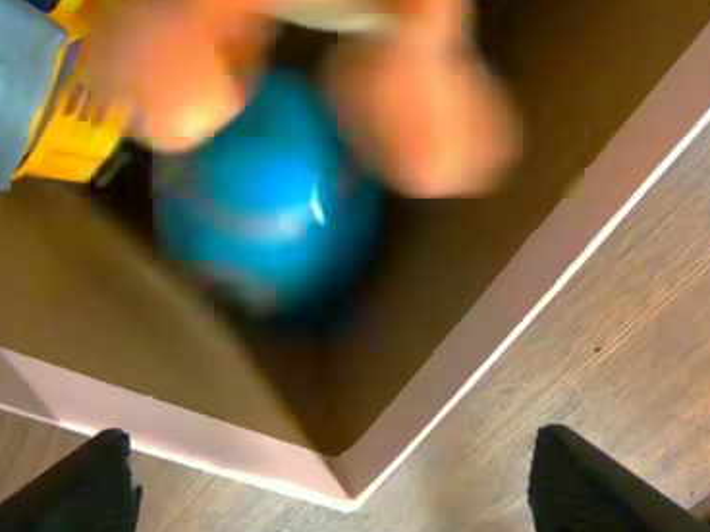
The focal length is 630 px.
1. Do you know how far the fingertips are from the blue ball at (x=271, y=216) (centimetres)?
~7.0 cm
